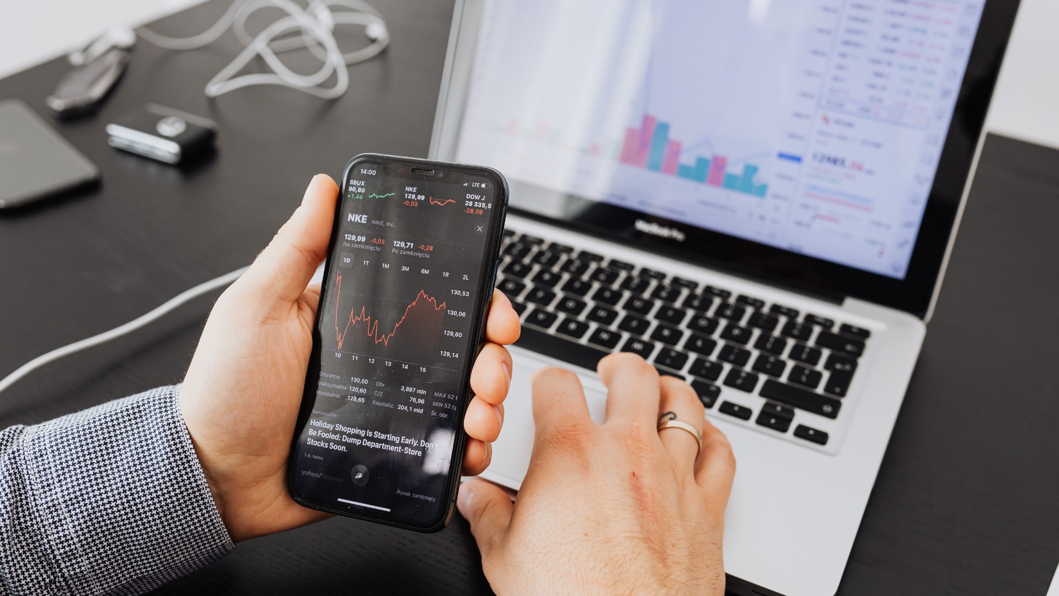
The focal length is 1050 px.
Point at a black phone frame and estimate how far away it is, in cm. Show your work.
Pixel: (475, 331)
Edges: (367, 519), (449, 162)
Apparent size = sqrt((449 - 367)**2 + (519 - 162)**2) = 366 px
Real size ~ 15.4 cm
Depth = focal length * real size / apparent size = 1050 * 15.4 / 366 = 44.2 cm
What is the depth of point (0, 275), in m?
0.555
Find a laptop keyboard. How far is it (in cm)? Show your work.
Pixel: (681, 331)
Edges: (500, 273), (846, 385)
Apparent size = sqrt((846 - 500)**2 + (385 - 273)**2) = 364 px
Real size ~ 18.4 cm
Depth = focal length * real size / apparent size = 1050 * 18.4 / 364 = 53.1 cm
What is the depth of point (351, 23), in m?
0.851
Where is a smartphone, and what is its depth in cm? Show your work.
Pixel: (398, 341)
Edges: (363, 516), (430, 163)
Apparent size = sqrt((430 - 363)**2 + (516 - 163)**2) = 359 px
Real size ~ 15.2 cm
Depth = focal length * real size / apparent size = 1050 * 15.2 / 359 = 44.5 cm
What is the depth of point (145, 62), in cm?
76.3
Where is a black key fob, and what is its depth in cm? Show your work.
Pixel: (162, 134)
Edges: (107, 129), (215, 137)
Apparent size = sqrt((215 - 107)**2 + (137 - 129)**2) = 108 px
Real size ~ 6.8 cm
Depth = focal length * real size / apparent size = 1050 * 6.8 / 108 = 66.1 cm
